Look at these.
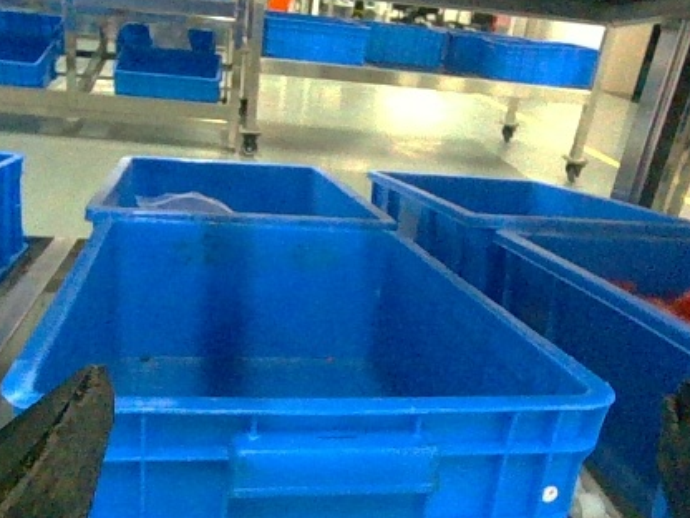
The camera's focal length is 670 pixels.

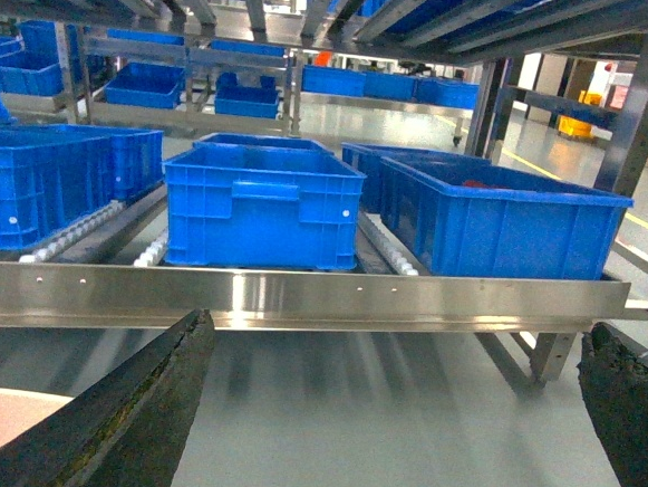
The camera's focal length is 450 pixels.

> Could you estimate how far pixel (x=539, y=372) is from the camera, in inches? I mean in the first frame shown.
16.9
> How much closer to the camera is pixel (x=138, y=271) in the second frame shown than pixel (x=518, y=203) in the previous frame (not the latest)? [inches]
20.8
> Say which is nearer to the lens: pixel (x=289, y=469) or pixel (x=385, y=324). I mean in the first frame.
pixel (x=289, y=469)
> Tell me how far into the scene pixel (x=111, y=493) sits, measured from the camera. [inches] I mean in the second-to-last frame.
12.2
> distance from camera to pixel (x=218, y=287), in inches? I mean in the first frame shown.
28.6
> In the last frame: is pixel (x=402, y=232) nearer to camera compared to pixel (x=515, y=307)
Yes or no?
No.
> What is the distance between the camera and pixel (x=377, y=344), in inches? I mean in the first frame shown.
29.9
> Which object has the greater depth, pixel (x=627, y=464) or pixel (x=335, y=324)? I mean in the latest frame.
pixel (x=335, y=324)
